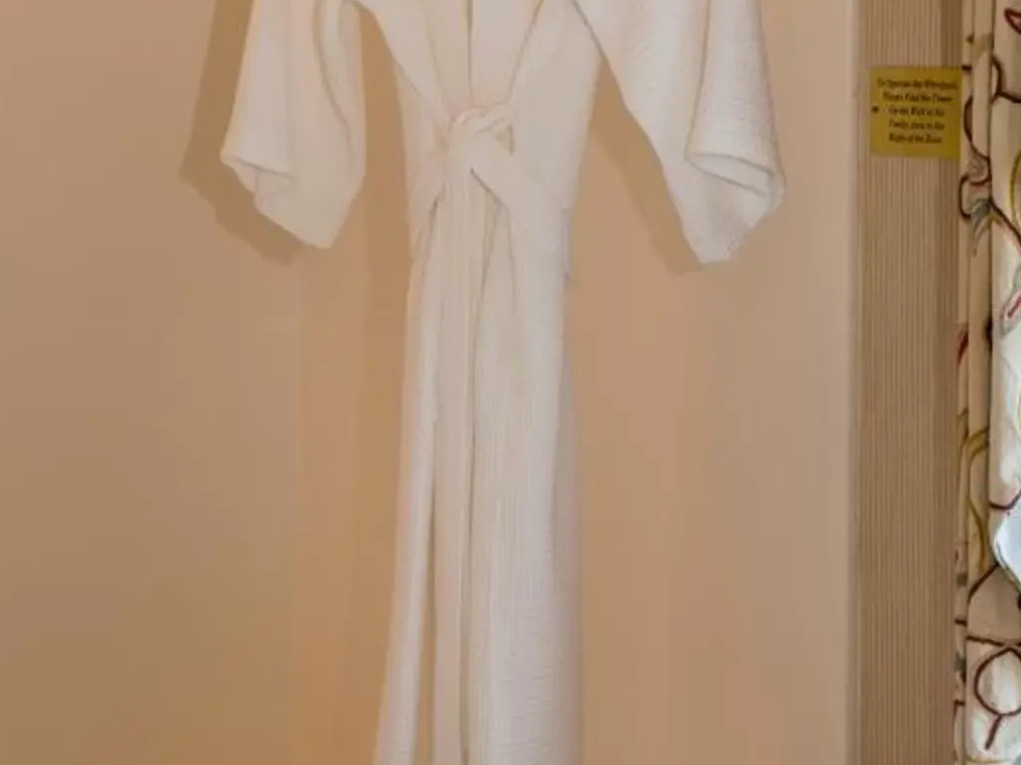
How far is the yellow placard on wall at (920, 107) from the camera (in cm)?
217.0
